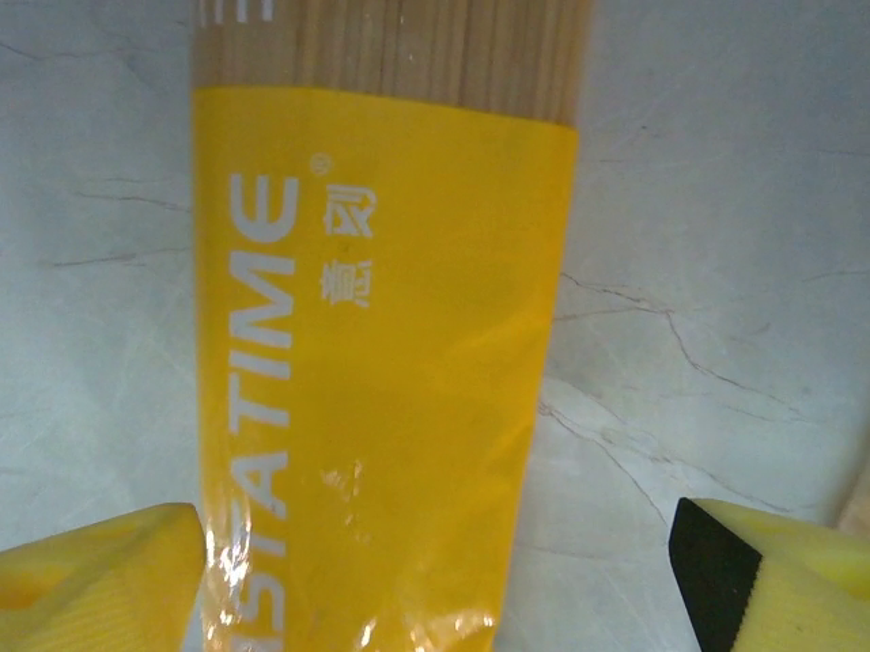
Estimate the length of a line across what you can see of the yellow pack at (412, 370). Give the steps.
Actual span ≈ 7.6 cm
Endpoints: (199, 370), (541, 370)
Span in the image = 541 - 199 = 342 px
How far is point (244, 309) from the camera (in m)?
0.103
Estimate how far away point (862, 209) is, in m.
0.118
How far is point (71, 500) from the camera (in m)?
0.155
